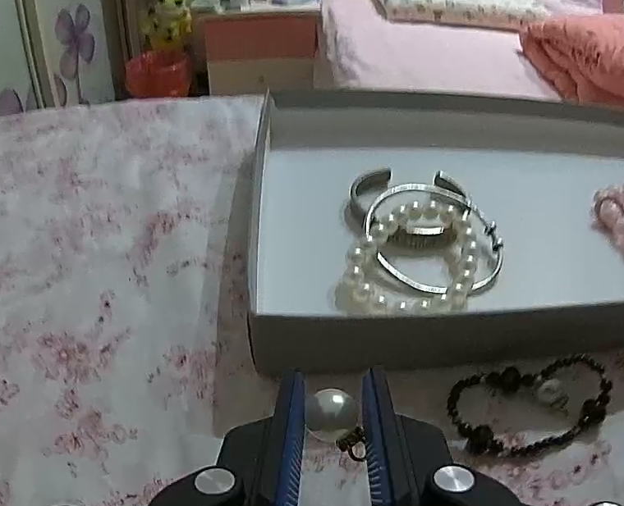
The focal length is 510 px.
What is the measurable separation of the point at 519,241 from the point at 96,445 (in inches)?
9.09

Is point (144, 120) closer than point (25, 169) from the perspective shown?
No

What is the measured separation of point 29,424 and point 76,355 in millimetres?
39

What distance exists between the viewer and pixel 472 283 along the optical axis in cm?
22.5

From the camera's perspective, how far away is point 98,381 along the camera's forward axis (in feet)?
0.630

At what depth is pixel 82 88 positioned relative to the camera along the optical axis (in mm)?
1663

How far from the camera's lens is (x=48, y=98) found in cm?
139.5

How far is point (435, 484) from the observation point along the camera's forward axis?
0.070m

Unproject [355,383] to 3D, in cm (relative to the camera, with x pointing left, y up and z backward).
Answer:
(-1.7, -5.1, -19.3)

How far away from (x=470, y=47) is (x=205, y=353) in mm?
1550

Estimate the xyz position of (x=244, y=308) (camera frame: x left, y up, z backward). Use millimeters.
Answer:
(31, -25, -226)

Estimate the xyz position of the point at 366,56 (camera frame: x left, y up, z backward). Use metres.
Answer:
(-0.152, 0.560, -1.366)

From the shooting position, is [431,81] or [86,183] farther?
[431,81]

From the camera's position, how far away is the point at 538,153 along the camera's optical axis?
0.340 metres

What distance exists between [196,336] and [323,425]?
107 mm

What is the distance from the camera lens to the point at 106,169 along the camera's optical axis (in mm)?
323

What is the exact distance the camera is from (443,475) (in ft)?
0.238

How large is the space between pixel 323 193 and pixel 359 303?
95mm

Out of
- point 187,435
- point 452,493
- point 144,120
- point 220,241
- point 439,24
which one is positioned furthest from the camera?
point 439,24

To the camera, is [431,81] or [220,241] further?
[431,81]

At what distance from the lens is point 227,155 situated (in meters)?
0.333

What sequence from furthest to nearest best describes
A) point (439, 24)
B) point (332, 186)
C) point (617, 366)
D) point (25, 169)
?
point (439, 24), point (25, 169), point (332, 186), point (617, 366)

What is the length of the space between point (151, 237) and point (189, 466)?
137 millimetres
